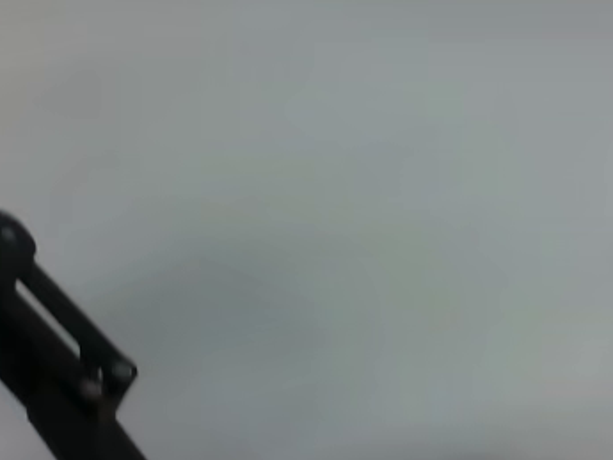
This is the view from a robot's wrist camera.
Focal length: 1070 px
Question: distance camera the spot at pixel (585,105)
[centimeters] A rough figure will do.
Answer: About 46 centimeters.

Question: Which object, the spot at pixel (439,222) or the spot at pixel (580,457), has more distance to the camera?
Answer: The spot at pixel (439,222).

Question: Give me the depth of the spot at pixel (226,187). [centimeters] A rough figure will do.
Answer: About 46 centimeters.

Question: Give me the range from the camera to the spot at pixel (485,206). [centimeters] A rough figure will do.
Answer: About 43 centimeters.

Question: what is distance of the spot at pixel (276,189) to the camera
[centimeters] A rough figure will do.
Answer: About 45 centimeters.

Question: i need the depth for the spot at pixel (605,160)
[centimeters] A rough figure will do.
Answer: About 44 centimeters.

